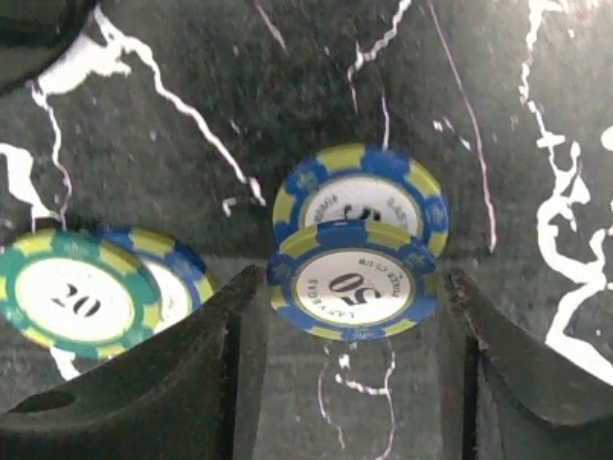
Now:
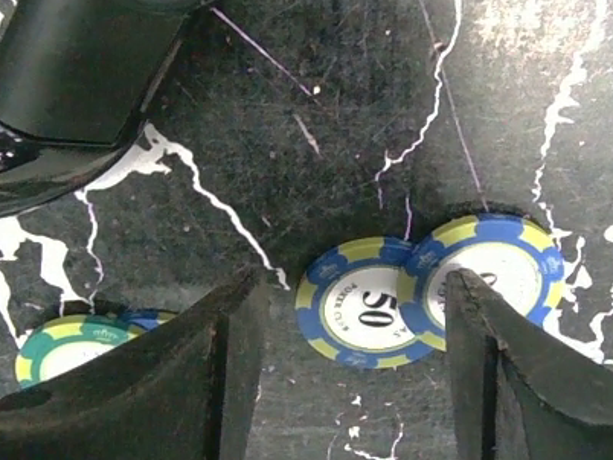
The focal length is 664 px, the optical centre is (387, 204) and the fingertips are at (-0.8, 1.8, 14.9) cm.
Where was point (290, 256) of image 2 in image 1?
[263, 166]
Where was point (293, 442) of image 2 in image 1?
[282, 371]
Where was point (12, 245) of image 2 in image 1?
out of view
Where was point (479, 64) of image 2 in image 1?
out of view
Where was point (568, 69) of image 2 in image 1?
out of view
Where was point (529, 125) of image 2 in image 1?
[512, 12]
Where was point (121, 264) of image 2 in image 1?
[88, 175]
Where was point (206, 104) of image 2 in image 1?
out of view
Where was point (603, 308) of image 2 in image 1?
[603, 225]
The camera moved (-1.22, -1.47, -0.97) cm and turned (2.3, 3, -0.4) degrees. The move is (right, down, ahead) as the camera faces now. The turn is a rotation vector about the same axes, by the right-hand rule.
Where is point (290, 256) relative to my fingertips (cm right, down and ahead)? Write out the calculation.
Same point in image 1: (263, 166)
Lens distortion: small
With the camera's turn undone = (263, 166) rotated by (-2.3, -3, 0.4) degrees = (227, 191)
Disparity in y = 191 - 256 = -65 px
Pixels from centre = 191 - 204 = -13 px
Depth = (focal length * move down - pixels from centre * move ahead) / disparity = (664 * (-1.47) - (-13) * (-0.97)) / (-65) = (-976.08 - 12.61) / (-65) = -988.69 / (-65) = 15.2 cm
Right of the camera = (x - centre x) * depth / focal length = (290 - 387) * 15.2 / 664 = -2.2 cm
Down from the camera = (y - centre y) * depth / focal length = (256 - 204) * 15.2 / 664 = 1.2 cm
Offset = (right, down, depth) - fingertips = (-2.2, 1.2, 15.2) - (-0.8, 1.8, 14.9) = (-1.4, -0.6, 0.3) cm
Would closing now pinch that exact spot? maybe
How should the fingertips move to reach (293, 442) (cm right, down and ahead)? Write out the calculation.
Same point in image 1: (282, 371)
Lens distortion: small
With the camera's turn undone = (282, 371) rotated by (-2.3, -3, 0.4) degrees = (243, 401)
Disparity in x = 243 - 293 = -50 px
Pixels from centre = 243 - 387 = -144 px
Depth = (focal length * move right - pixels from centre * move ahead) / disparity = (664 * (-1.22) - (-144) * (-0.97)) / (-50) = (-810.08 - 139.68) / (-50) = -949.76 / (-50) = 19.0 cm
Right of the camera = (x - centre x) * depth / focal length = (293 - 387) * 19.0 / 664 = -2.7 cm
Down from the camera = (y - centre y) * depth / focal length = (442 - 204) * 19.0 / 664 = 6.8 cm
Offset = (right, down, depth) - fingertips = (-2.7, 6.8, 19.0) - (-0.8, 1.8, 14.9) = (-1.9, 5.0, 4.1) cm
Would closing now pinch that exact spot? no
